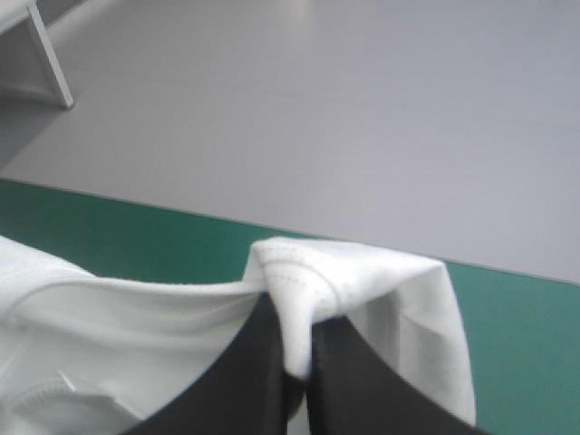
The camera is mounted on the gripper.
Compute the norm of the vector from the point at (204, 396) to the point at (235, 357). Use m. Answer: ~0.014 m
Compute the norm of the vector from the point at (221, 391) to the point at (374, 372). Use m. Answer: ~0.026 m
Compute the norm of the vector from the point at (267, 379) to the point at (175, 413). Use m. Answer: ~0.017 m
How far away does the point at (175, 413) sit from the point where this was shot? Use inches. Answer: 2.5 in from the camera.
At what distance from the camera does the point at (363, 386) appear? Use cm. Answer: Maybe 7.2 cm.
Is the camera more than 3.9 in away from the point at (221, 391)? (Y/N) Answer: N
